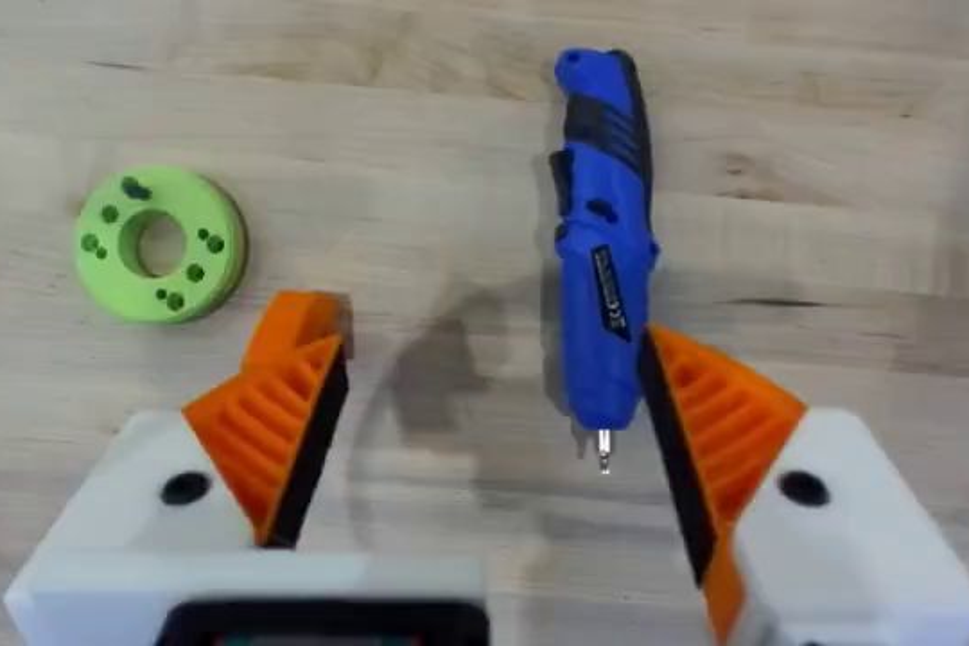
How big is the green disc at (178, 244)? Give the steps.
Physical size ≈ 9.2 cm
Edges: (74, 244), (244, 244)
Size in pixels = 244 - 74 = 170 px
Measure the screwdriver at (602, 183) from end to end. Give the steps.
Physical size ≈ 20.0 cm
Edges: (594, 51), (619, 429)
Size in pixels = √((619 - 594)² + (429 - 51)²) = 379 px
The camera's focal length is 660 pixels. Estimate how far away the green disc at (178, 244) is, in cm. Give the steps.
Distance = focal length × physical size / size in pixels = 660 × 9.2 / 170 = 35.7 cm
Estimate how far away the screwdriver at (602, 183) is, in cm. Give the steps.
Distance = focal length × physical size / size in pixels = 660 × 20.0 / 379 = 34.8 cm
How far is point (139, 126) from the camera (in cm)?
38.2
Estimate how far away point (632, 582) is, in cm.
37.5
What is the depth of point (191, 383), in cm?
37.9
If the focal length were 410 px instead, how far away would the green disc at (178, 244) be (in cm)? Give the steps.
Distance = focal length × physical size / size in pixels = 410 × 9.2 / 170 = 22.2 cm
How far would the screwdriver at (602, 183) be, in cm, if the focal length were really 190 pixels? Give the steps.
Distance = focal length × physical size / size in pixels = 190 × 20.0 / 379 = 10.0 cm
